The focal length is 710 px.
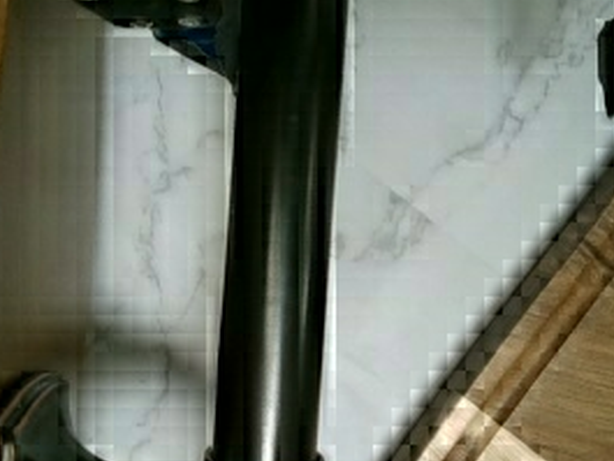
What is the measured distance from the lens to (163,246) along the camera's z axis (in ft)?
0.72

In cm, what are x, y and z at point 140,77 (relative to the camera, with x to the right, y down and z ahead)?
(-5.1, -4.7, 21.7)

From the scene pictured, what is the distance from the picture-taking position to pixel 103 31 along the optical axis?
215 mm

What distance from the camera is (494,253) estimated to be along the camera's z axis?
8.90 inches

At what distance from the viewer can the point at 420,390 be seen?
0.735 ft

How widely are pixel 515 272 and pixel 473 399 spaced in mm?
43

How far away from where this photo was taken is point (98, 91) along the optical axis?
0.707 ft

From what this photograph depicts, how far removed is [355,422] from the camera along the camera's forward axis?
0.22m

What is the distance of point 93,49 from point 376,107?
87 mm

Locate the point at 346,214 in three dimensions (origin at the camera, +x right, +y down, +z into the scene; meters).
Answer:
(0.012, -0.005, 0.223)

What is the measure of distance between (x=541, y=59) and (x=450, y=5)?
0.108ft

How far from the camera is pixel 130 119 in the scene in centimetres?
21.7

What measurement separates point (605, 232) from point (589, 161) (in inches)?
1.05

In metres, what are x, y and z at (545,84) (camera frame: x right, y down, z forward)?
(0.075, -0.046, 0.228)

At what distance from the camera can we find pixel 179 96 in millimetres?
219

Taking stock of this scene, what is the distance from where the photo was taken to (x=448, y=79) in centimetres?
22.6

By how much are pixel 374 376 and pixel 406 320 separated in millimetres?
20

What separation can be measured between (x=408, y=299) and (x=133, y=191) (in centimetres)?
9.2
